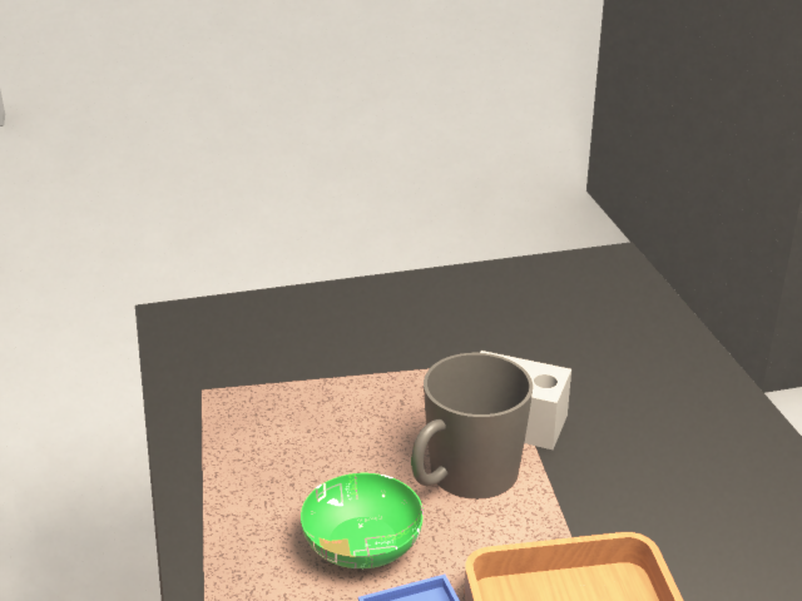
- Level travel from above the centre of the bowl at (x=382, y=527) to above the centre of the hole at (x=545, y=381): 22 centimeters
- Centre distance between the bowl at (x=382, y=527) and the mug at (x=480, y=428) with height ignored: 13 centimeters
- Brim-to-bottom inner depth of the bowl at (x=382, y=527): 3 centimeters
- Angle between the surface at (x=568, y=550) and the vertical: 1 deg
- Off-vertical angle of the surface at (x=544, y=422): 0 deg
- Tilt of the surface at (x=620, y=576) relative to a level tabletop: 0 deg
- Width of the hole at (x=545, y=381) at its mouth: 2 centimeters
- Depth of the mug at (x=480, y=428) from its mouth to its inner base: 9 centimeters
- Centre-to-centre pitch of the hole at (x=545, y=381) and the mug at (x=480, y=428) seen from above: 9 centimeters
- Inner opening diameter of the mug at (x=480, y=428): 8 centimeters
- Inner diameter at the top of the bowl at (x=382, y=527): 9 centimeters
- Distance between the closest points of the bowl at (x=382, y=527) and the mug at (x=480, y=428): 1 centimeter
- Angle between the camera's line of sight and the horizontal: 32 deg
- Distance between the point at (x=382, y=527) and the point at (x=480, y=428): 11 centimeters
